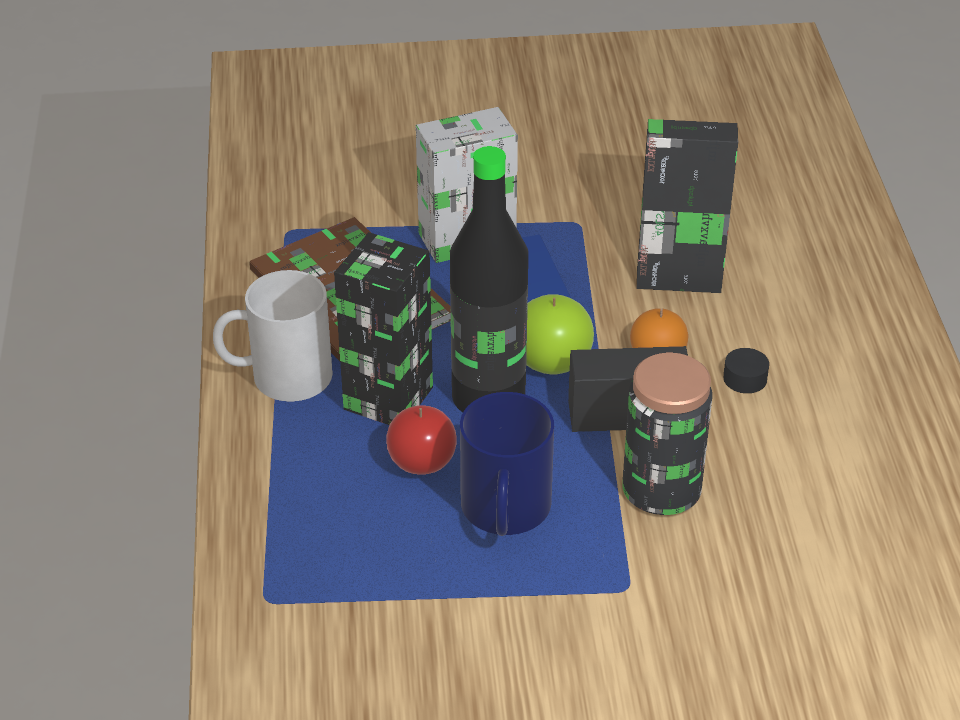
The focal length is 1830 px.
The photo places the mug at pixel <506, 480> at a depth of 1.7 metres.
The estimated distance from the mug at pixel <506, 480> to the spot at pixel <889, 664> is 0.4 metres.
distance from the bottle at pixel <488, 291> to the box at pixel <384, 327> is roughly 0.1 metres
